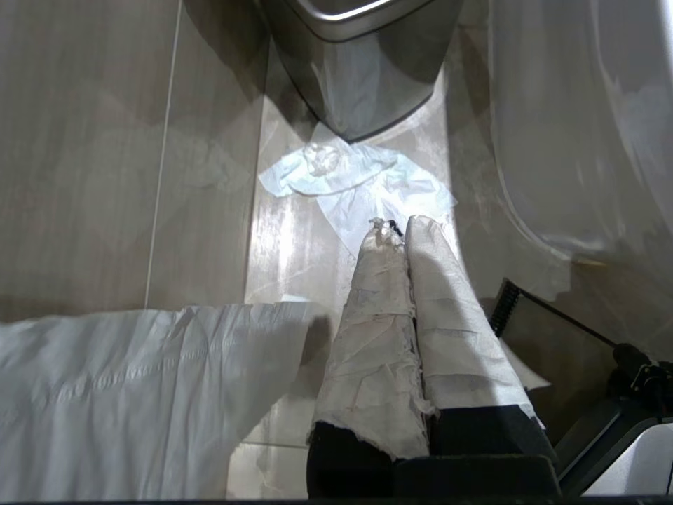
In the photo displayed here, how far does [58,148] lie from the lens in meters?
0.268

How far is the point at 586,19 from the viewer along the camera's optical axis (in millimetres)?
316

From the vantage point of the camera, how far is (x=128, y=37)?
323 mm

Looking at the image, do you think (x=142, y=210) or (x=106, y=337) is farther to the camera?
(x=142, y=210)

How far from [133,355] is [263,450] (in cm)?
52.7

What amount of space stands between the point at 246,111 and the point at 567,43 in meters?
0.384

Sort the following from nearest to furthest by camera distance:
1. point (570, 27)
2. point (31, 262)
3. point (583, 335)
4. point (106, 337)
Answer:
point (106, 337), point (31, 262), point (570, 27), point (583, 335)

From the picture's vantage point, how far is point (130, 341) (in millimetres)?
160

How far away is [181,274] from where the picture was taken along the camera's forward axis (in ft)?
1.451

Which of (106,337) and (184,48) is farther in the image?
(184,48)

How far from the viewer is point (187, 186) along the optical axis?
0.440 meters

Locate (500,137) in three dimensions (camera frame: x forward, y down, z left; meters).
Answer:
(0.630, -0.160, -0.228)

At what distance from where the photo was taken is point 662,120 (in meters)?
0.241

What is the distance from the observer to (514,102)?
0.572m

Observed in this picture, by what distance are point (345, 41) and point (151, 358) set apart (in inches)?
12.48

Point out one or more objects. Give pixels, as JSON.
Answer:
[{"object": "white sheet", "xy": [85, 392]}]

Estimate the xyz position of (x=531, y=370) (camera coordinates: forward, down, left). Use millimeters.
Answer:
(588, 155, -256)

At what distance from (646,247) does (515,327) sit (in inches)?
11.77
